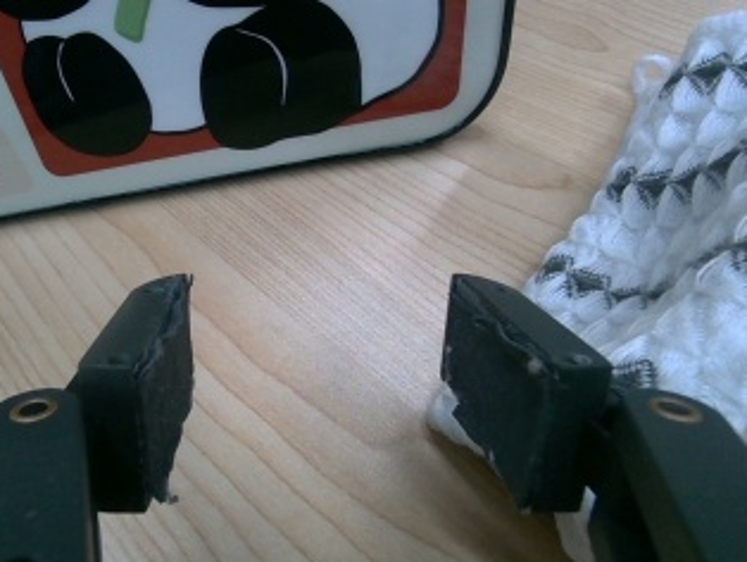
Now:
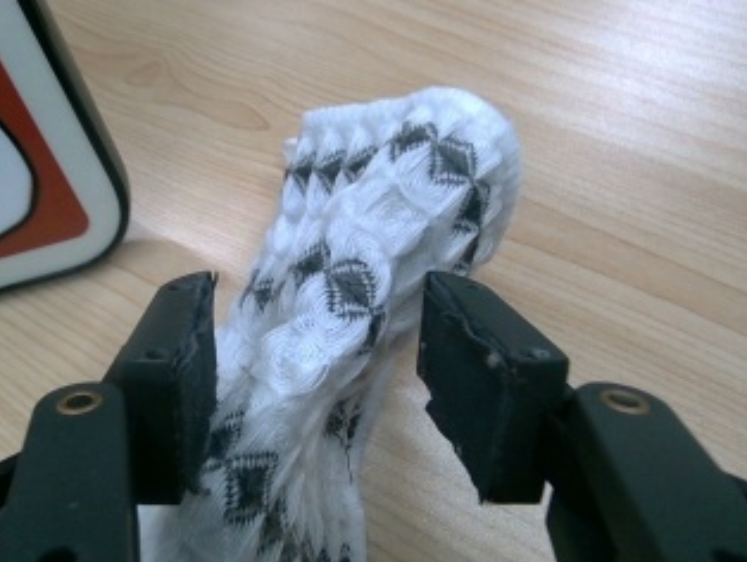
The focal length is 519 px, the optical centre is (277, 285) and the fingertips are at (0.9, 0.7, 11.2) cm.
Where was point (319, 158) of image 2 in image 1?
[738, 55]
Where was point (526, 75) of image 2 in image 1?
out of view
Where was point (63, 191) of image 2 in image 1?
[453, 57]
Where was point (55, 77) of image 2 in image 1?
out of view
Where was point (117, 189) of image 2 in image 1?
[499, 62]
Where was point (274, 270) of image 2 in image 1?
[667, 164]
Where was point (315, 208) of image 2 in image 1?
[730, 103]
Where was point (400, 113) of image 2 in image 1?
out of view
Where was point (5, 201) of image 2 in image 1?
[401, 61]
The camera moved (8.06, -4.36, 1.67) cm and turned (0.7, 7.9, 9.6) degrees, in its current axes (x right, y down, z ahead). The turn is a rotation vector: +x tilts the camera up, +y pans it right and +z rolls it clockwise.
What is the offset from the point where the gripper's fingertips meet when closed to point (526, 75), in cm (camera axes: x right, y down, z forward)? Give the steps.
Same point in image 1: out of view, so can't triangulate
Depth ≈ 18.1 cm
Right of the camera = (x − centre x) × depth ÷ focal length = (526 − 277) × 18.1 ÷ 519 = 8.7 cm
Down from the camera = (y − centre y) × depth ÷ focal length = (75 − 285) × 18.1 ÷ 519 = -7.3 cm
Offset = (right, down, depth) − fingertips = (8.7, -7.3, 18.1) − (0.9, 0.7, 11.2) = (7.8, -8.0, 6.9) cm
Between the fingers? no
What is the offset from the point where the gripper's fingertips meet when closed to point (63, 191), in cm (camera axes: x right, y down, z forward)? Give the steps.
Same point in image 1: (453, 57)
Lens distortion: small
With the camera's turn undone = (453, 57) rotated by (-0.7, -7.9, -9.6) degrees = (338, 52)
Parallax in x = 338 − 63 = 275 px
Pixels from centre = 338 − 277 = 61 px
Depth = (focal length × move right − pixels from centre × move ahead) ÷ parallax = (519 × 8.06 − 61 × 1.67) ÷ 275 = (4183.14 − 101.87) ÷ 275 = 4081.27 ÷ 275 = 14.8 cm
Right of the camera = (x − centre x) × depth ÷ focal length = (63 − 277) × 14.8 ÷ 519 = -6.1 cm
Down from the camera = (y − centre y) × depth ÷ focal length = (191 − 285) × 14.8 ÷ 519 = -2.7 cm
Offset = (right, down, depth) − fingertips = (-6.1, -2.7, 14.8) − (0.9, 0.7, 11.2) = (-7.0, -3.4, 3.6) cm
Between the fingers? no
